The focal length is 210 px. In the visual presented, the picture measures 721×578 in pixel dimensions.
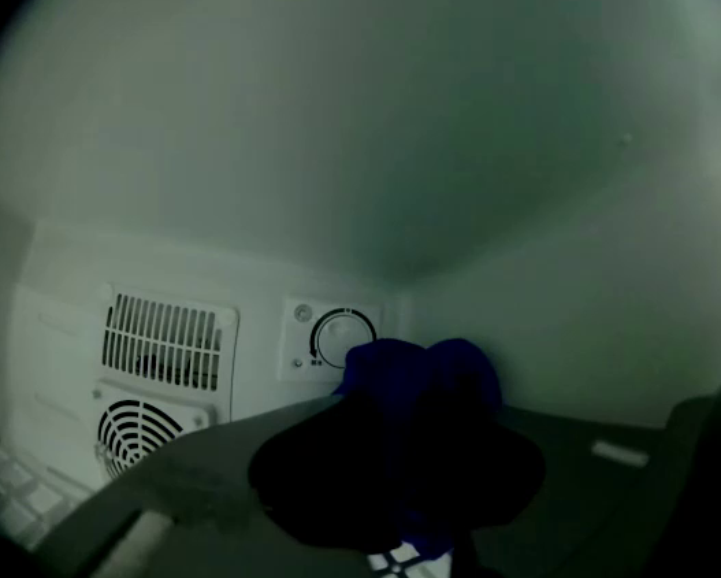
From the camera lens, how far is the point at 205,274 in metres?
0.117

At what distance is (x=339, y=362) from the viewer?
13.0 centimetres

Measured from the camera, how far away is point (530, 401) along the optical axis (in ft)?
0.199

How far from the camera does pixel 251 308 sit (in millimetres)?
122

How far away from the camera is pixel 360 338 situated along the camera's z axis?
137mm

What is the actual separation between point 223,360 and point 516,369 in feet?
0.503

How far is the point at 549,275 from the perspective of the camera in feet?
0.202

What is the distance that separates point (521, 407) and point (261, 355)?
0.137 metres

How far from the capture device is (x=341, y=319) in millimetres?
136

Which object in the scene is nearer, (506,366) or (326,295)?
(506,366)

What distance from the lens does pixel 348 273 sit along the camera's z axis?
0.452 feet

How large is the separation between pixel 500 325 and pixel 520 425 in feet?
0.147

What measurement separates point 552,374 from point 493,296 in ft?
0.149

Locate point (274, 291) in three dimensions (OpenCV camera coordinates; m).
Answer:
(-0.054, 0.001, 0.128)

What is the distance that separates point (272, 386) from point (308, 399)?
23mm

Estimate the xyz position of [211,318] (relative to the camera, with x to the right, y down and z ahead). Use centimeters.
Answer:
(-9.1, 1.8, 11.4)

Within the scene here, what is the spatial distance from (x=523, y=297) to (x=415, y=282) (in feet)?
0.244

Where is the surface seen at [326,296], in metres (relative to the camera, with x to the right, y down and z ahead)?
(-0.022, 0.005, 0.136)

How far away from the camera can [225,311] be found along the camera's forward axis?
11.7 centimetres

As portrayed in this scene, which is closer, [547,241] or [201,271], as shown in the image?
[547,241]

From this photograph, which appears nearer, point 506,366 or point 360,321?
point 506,366
